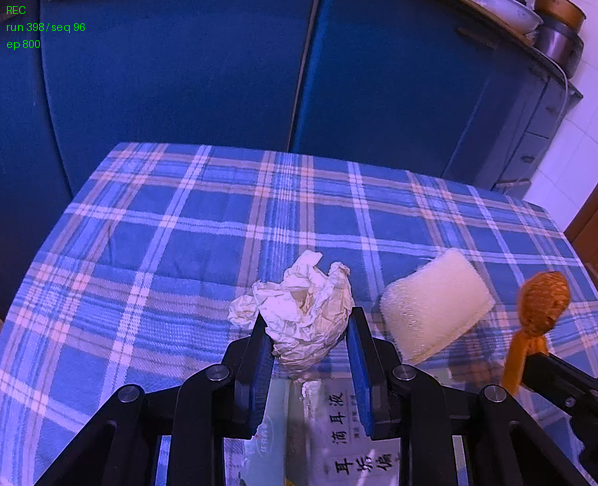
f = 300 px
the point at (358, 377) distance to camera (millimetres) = 87
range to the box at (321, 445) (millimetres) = 103
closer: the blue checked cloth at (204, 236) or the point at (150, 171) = blue checked cloth at (204, 236)
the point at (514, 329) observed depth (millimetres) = 182
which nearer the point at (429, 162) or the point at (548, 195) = point at (429, 162)
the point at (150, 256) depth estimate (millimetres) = 186
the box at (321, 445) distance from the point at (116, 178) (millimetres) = 263
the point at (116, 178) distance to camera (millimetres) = 236
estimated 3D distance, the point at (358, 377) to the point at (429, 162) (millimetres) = 708
